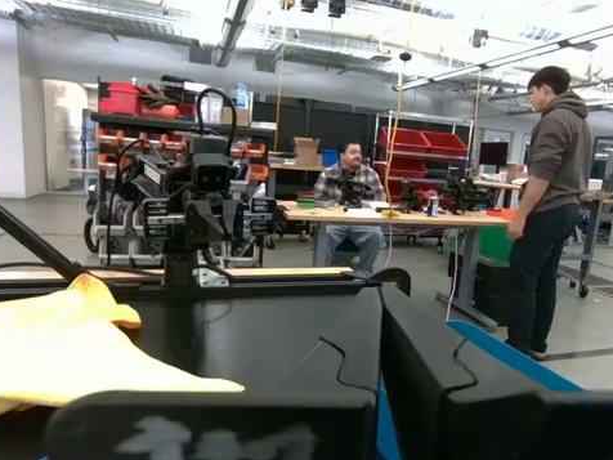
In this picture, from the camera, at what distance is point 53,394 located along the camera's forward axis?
0.378 m

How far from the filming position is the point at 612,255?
15.725 ft

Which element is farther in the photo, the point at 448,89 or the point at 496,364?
the point at 448,89

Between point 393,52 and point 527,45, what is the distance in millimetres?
1496

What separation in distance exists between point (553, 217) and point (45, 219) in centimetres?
457.8

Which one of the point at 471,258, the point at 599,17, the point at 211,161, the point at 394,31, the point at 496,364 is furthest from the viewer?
the point at 394,31

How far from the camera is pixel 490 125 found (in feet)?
16.745

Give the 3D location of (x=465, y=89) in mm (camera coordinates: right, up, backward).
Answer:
(2005, 1765, -5117)

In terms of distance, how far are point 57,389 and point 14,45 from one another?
5936mm

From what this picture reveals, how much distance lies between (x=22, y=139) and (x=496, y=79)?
570.8 centimetres

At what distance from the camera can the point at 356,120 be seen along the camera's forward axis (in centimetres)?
468.1

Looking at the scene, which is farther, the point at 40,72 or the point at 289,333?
the point at 40,72

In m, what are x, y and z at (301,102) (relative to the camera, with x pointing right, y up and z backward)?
(-0.040, 1.425, -4.699)

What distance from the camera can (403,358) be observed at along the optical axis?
7.8 centimetres

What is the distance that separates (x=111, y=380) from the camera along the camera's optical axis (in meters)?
0.431

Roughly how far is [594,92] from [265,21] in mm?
4127

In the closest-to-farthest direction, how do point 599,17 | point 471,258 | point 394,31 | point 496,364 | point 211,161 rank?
1. point 496,364
2. point 211,161
3. point 471,258
4. point 599,17
5. point 394,31

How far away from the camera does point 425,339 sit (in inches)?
2.89

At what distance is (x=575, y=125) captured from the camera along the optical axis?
186.2cm

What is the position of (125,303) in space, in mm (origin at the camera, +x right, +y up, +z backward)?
(-289, -118, -691)

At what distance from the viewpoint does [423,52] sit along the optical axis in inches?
189.56

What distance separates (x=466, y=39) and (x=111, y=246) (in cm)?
446.8

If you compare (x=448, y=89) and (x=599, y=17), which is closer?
(x=599, y=17)
